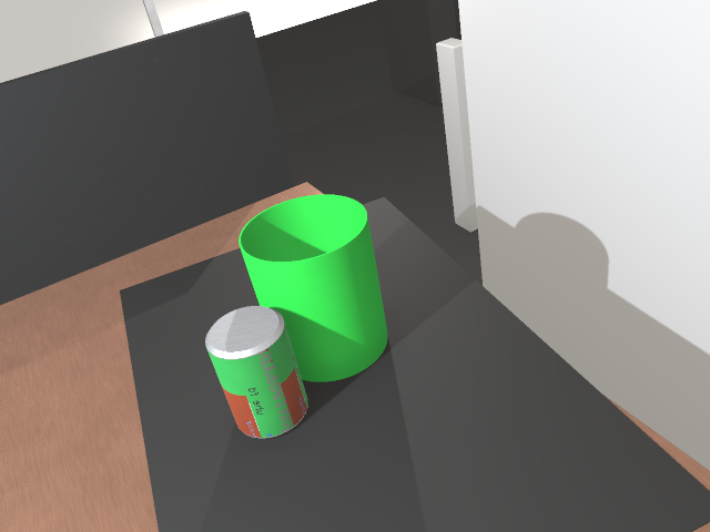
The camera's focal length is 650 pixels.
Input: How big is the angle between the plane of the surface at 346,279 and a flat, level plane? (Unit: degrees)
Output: 89
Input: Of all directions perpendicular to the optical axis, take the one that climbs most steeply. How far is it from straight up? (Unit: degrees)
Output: 33
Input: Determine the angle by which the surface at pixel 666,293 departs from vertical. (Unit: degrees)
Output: 0
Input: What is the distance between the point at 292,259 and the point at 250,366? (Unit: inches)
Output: 7
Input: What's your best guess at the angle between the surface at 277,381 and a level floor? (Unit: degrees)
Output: 90
